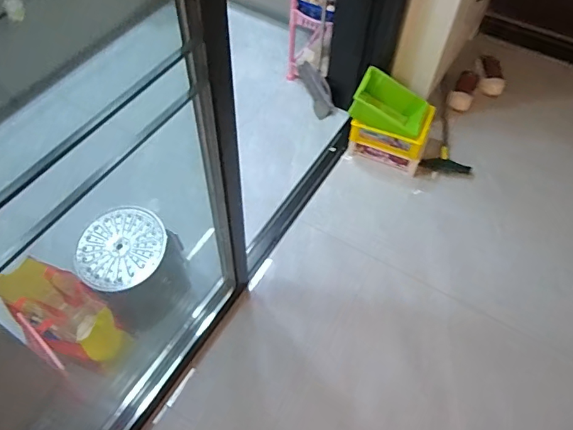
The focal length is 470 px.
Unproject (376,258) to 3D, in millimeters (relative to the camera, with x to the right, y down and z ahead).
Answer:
(326, 157, 1697)

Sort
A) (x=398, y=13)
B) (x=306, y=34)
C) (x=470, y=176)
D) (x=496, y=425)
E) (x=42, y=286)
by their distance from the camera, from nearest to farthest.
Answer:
1. (x=42, y=286)
2. (x=496, y=425)
3. (x=398, y=13)
4. (x=470, y=176)
5. (x=306, y=34)

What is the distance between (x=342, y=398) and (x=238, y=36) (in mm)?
1923

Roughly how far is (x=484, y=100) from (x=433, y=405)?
1555 mm

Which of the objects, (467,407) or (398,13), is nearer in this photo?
(467,407)

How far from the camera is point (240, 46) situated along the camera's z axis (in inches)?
98.69

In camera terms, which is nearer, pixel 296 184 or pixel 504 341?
pixel 504 341

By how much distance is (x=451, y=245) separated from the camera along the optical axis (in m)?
1.852

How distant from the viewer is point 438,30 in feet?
5.855

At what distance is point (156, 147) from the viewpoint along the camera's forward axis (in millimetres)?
2053

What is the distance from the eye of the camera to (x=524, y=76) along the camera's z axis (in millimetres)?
2401

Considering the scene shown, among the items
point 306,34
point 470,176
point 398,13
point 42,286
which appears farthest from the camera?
point 306,34

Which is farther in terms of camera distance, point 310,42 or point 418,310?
point 310,42

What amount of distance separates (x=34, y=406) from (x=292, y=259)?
950 mm

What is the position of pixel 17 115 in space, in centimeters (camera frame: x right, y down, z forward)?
(-120.9, -44.7, 209.5)

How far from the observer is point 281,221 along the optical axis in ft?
6.076

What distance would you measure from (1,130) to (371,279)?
1696mm

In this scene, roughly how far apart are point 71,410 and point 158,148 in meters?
1.097

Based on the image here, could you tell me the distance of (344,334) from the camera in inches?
61.88

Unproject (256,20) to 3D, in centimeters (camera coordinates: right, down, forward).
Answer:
(-16.8, -107.5, 257.8)

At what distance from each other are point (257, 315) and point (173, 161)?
0.873 meters

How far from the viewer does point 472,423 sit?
1.488 meters

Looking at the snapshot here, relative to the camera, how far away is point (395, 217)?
1909 mm
